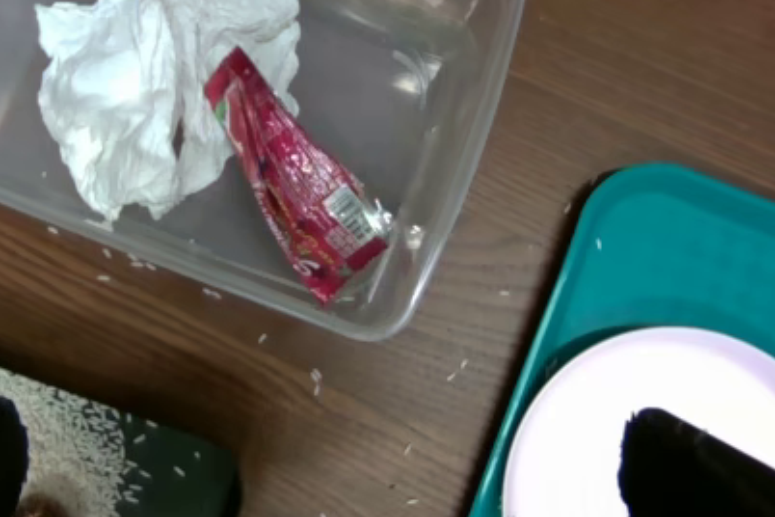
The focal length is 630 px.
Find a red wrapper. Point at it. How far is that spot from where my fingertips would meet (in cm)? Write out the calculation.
Where the fingertips would meet: at (320, 434), depth: about 9.5 cm
Red wrapper: at (326, 222), depth: about 34.3 cm
Ahead = object depth - fingertip depth = 34.3 - 9.5 = 24.8 cm
Right of the fingertips: about 0.1 cm
Down from the fingertips: about -2.8 cm
Distance = sqrt(ahead^2 + right^2 + down^2) = sqrt(24.8^2 + 0.1^2 + (-2.8)^2) = 25.0 cm
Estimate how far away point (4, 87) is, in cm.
37.4
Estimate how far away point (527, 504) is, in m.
0.333
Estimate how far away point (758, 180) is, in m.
0.372
